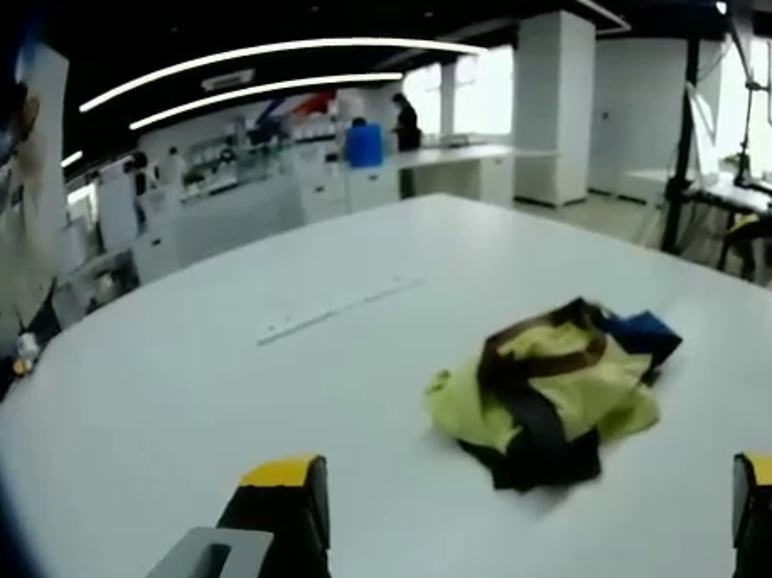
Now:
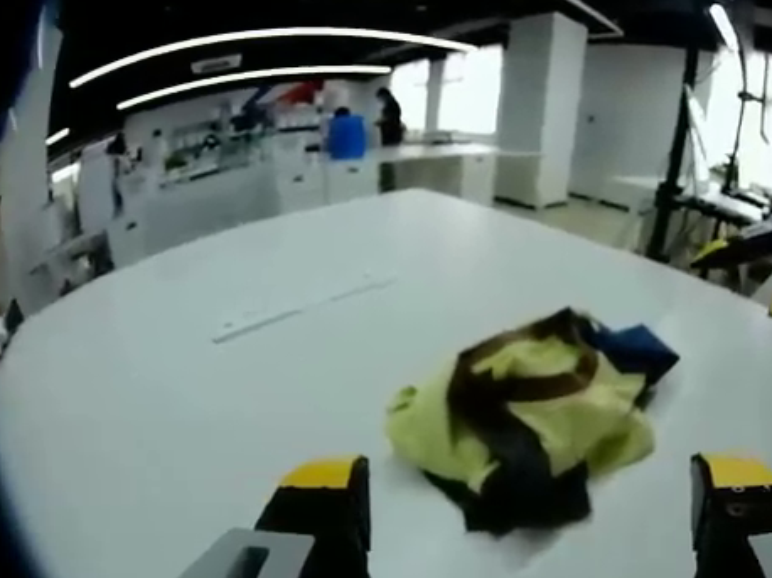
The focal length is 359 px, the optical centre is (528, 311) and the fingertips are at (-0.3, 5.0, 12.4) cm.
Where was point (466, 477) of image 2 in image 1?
[494, 443]
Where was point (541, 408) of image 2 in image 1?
[557, 382]
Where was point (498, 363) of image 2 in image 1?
[519, 345]
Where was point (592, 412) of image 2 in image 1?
[601, 386]
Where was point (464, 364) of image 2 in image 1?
[491, 348]
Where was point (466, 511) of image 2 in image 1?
[494, 472]
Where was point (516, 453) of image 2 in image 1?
[535, 420]
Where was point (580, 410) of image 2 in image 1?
[591, 384]
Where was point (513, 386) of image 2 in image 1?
[531, 364]
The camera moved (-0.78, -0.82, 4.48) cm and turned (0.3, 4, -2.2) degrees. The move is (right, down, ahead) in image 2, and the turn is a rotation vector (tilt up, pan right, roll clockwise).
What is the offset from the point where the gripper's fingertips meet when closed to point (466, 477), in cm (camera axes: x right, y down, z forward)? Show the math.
In image 1: (494, 443)
Lens distortion: too large to triangulate
Depth ≈ 22.8 cm
Right of the camera ≈ -4.3 cm
Down from the camera ≈ 11.6 cm
Offset = (right, down, depth) − fingertips = (-4.3, 11.6, 22.8) − (-0.3, 5.0, 12.4) = (-4.0, 6.6, 10.4) cm
Would the fingertips close on that exact spot? no
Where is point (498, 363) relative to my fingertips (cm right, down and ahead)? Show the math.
In image 1: (519, 345)
Lens distortion: small
Without the rotation = (519, 345) rotated by (-0.3, -4, 2.2) degrees = (492, 346)
Shift in y = 346 − 363 = -17 px
Pixels from centre = 346 − 311 = 35 px
Depth = (focal length × move down − pixels from centre × move ahead) / shift = (359 × (-0.82) − 35 × 4.48) / (-17) = (-294.38 − 156.8) / (-17) = -451.18 / (-17) = 26.5 cm
Right of the camera = (x − centre x) × depth / focal length = (498 − 528) × 26.5 / 359 = -2.2 cm
Down from the camera = (y − centre y) × depth / focal length = (363 − 311) × 26.5 / 359 = 3.8 cm
Offset = (right, down, depth) − fingertips = (-2.2, 3.8, 26.5) − (-0.3, 5.0, 12.4) = (-1.9, -1.2, 14.1) cm
Would the fingertips close on that exact spot? no
